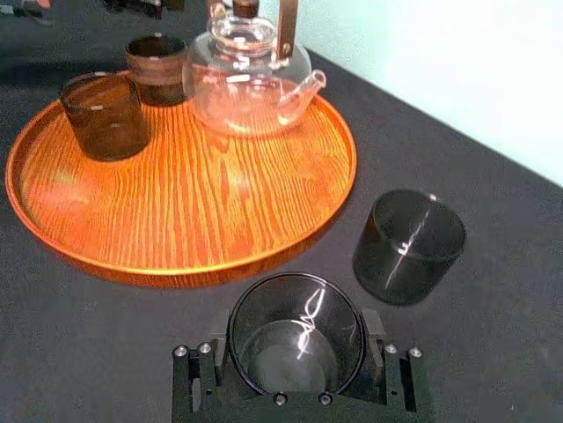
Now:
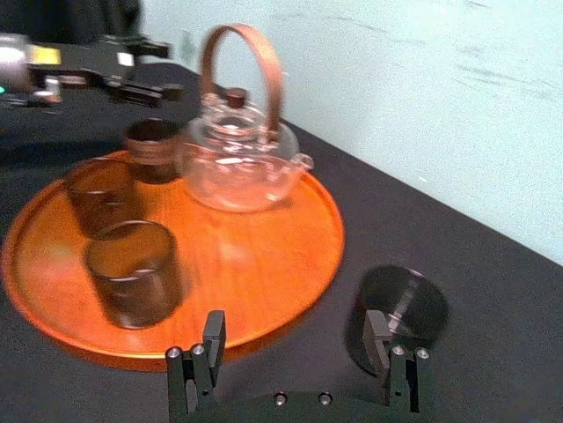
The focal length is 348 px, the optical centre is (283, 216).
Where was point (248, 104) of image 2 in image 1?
[259, 15]
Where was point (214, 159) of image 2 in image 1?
[222, 77]
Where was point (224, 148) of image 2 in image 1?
[233, 65]
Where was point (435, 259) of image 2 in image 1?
[452, 190]
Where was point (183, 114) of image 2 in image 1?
[189, 35]
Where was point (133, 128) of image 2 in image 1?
[135, 43]
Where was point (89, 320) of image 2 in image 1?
[94, 238]
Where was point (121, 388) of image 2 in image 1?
[128, 302]
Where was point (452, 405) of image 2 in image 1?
[459, 330]
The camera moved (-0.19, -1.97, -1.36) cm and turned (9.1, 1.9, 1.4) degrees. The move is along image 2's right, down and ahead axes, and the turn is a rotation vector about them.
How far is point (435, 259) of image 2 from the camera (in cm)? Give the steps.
In image 1: (452, 190)
Lens distortion: small
With the camera's turn undone = (452, 190) rotated by (-9.1, -1.9, -1.4) degrees = (438, 241)
Parallax in y = 241 - 259 = -18 px
Pixels from centre = 241 - 216 = 25 px
Depth = (focal length * move down - pixels from centre * move ahead) / parallax = (348 * (-1.97) - 25 * (-1.36)) / (-18) = (-685.56 - (-34)) / (-18) = -651.56 / (-18) = 36.2 cm
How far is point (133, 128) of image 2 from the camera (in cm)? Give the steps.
In image 1: (135, 43)
Lens distortion: small
With the camera's turn undone = (135, 43) rotated by (-9.1, -1.9, -1.4) degrees = (127, 109)
Parallax in y = 109 - 128 = -19 px
Pixels from centre = 109 - 216 = -107 px
Depth = (focal length * move down - pixels from centre * move ahead) / parallax = (348 * (-1.97) - (-107) * (-1.36)) / (-19) = (-685.56 - 145.52) / (-19) = -831.08 / (-19) = 43.7 cm
